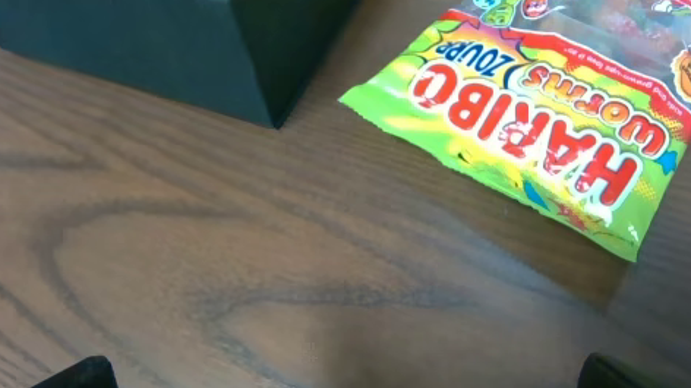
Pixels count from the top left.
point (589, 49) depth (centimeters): 22
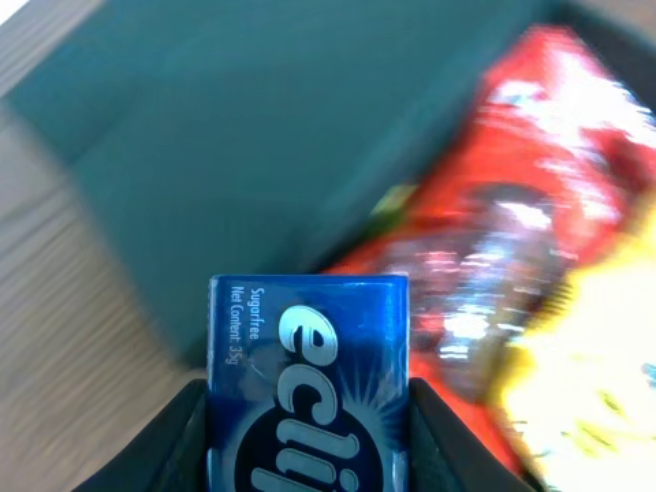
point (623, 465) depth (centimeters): 15
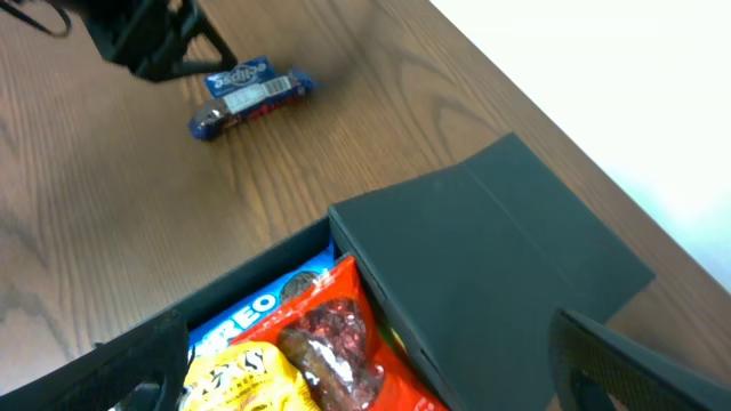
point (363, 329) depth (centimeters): 27
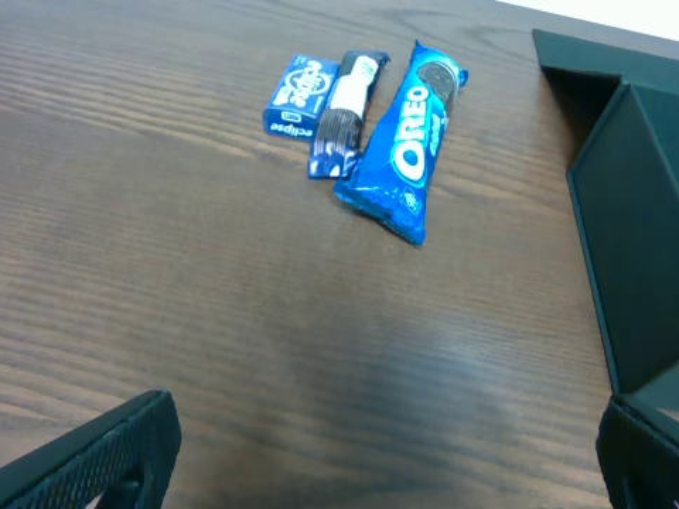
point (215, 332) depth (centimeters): 23
